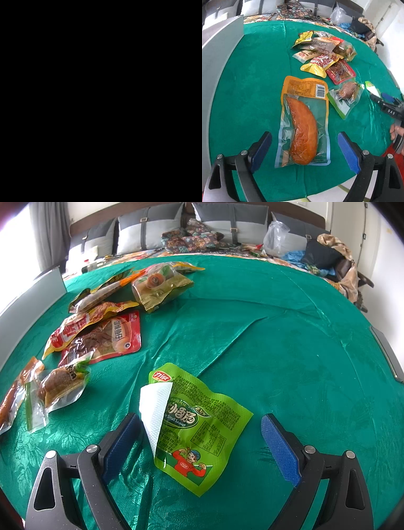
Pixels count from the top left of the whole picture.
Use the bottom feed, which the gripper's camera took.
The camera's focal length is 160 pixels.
### Say the depth of the green small-sausage packet located at [197, 425]. Reply in plain English.
The depth is 4.0 inches.

### At what distance from the camera does the spot at [264, 499] appear? Reply in plain English.
Estimated at 3.0 inches.

### Let me know the depth of the red fish pack located at [108, 338]. Reply in plain English.
Its depth is about 6.7 inches.

### What distance is the spot at [246, 281] from the camera at? Reply in plain English.
Maybe 11.5 inches.

